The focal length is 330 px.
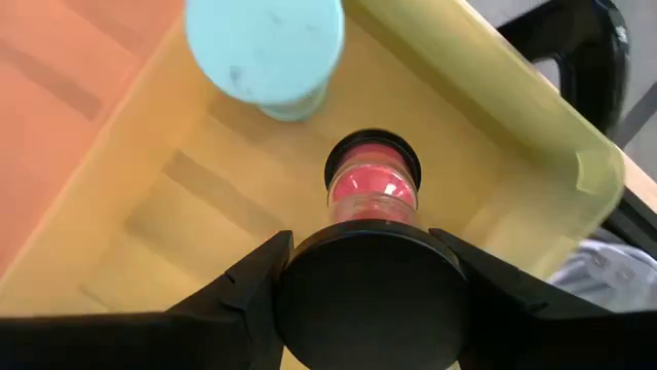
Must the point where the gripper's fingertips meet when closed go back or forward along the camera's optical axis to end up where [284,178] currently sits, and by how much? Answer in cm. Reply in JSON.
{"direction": "forward", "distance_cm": 8.9}

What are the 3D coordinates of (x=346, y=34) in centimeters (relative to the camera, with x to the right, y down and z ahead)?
(0.7, -8.5, 18.8)

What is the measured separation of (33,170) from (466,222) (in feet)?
0.85

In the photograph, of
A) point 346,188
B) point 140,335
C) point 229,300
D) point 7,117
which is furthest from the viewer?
point 7,117

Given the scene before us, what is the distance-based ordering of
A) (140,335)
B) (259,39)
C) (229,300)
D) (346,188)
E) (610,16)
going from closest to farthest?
1. (140,335)
2. (229,300)
3. (259,39)
4. (346,188)
5. (610,16)

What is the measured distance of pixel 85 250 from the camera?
17.5cm

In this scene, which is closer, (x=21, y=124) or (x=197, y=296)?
(x=197, y=296)

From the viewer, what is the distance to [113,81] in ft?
0.60

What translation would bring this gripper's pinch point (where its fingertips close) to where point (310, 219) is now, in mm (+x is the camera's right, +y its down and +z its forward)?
(-25, 3, 94)

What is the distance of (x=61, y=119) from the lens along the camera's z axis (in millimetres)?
184

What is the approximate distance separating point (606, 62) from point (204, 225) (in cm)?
22.5

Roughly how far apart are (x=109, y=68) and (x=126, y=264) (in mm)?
114

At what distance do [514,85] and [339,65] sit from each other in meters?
0.09

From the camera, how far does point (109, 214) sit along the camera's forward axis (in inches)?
6.80

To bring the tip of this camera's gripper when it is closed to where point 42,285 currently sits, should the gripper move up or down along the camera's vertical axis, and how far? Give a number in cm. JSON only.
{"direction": "down", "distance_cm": 3.0}

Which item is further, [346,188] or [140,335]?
[346,188]

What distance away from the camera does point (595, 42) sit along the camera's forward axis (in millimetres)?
158

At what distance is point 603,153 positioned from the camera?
0.474 ft

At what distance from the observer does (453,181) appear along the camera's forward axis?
0.675 ft

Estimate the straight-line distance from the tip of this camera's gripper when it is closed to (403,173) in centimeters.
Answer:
2.9

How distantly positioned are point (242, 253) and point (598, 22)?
22.3 cm

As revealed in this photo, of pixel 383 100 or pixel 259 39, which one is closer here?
pixel 259 39

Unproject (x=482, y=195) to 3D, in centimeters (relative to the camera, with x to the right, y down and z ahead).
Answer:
(9.3, 0.7, 20.8)

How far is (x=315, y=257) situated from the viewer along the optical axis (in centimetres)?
7.0

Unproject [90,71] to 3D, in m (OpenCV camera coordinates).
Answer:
(-0.134, -0.062, 0.181)

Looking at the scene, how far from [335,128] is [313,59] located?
10.3cm

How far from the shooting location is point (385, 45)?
189mm
